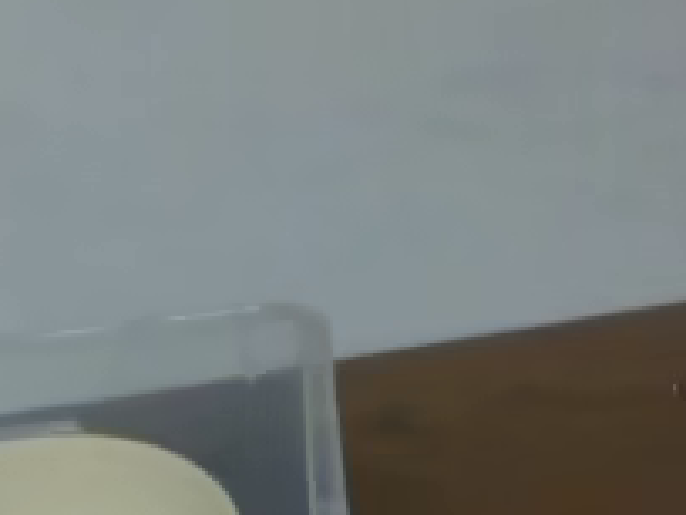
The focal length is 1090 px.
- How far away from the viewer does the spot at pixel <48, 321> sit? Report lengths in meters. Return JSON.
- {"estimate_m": 0.619}
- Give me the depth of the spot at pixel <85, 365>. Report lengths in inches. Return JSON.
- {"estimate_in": 16.2}
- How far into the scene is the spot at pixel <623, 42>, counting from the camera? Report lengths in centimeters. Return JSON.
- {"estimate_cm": 62.7}
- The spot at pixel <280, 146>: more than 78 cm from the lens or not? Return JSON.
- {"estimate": false}
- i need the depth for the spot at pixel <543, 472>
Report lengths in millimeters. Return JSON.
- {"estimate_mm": 535}
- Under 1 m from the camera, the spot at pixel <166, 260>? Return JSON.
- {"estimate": true}
